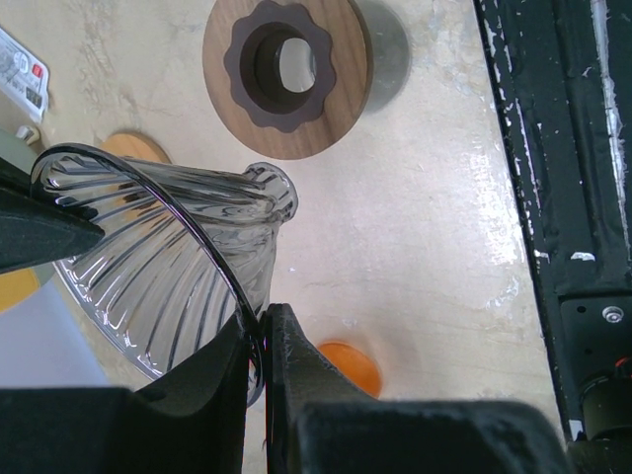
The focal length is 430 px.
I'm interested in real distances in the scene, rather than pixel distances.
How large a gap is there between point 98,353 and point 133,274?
64.7 centimetres

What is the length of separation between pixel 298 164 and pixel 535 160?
0.655 feet

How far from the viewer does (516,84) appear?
31.1 centimetres

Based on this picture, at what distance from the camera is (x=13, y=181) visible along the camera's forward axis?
0.142m

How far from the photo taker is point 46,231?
0.149 meters

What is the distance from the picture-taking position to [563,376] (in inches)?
15.28

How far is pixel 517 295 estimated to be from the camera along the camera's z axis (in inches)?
14.84

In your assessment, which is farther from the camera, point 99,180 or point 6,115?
point 6,115

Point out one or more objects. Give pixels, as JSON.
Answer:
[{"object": "clear ribbed glass dripper cone", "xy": [172, 257]}]

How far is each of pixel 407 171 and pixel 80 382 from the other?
69.0 cm

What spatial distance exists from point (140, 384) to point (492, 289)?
1.942 ft

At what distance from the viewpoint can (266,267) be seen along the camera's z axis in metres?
0.159

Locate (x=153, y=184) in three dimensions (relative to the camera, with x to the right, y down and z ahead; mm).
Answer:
(-49, -16, 126)

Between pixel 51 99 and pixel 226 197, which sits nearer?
pixel 226 197

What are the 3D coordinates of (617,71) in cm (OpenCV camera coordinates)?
(19.3, -10.6, 28.3)

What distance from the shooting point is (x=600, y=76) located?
0.288 meters

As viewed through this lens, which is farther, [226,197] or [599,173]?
[599,173]

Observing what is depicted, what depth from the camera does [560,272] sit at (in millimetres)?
351
